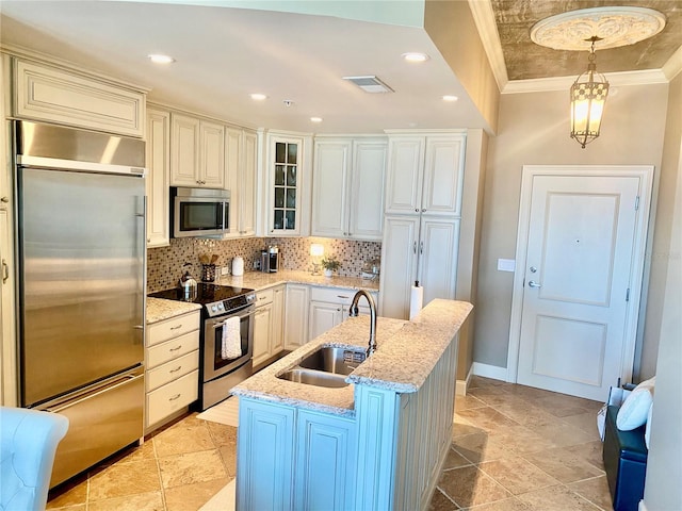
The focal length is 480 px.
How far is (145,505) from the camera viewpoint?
2.71 meters

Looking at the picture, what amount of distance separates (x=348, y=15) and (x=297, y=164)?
338cm

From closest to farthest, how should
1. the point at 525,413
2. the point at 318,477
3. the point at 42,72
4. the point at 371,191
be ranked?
the point at 318,477 < the point at 42,72 < the point at 525,413 < the point at 371,191

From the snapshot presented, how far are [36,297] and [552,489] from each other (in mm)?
3233

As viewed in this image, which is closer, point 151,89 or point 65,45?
point 65,45

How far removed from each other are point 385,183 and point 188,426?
279cm

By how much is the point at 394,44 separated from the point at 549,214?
120 inches

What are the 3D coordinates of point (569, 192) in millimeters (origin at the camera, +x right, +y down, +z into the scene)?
(2114, -586, 4434)

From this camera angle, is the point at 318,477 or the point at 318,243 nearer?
the point at 318,477

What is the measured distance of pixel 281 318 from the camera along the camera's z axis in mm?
5094

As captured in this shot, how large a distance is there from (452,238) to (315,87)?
6.72ft

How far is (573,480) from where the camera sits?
3.15 meters

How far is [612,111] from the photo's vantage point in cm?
423

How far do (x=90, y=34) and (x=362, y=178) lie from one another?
10.5ft

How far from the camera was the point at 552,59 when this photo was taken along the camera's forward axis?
3.77m

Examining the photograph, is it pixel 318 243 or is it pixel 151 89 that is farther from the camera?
pixel 318 243

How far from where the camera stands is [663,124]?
13.3 ft

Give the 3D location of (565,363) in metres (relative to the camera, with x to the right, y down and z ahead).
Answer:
(2.16, 1.04, 4.61)

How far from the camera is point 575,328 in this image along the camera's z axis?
4543 millimetres

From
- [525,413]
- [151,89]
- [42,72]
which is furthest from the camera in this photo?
[525,413]

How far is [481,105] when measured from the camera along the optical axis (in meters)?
3.49

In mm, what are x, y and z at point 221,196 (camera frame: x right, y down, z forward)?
(-1084, -535, 4336)

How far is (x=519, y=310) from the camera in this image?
4.73m
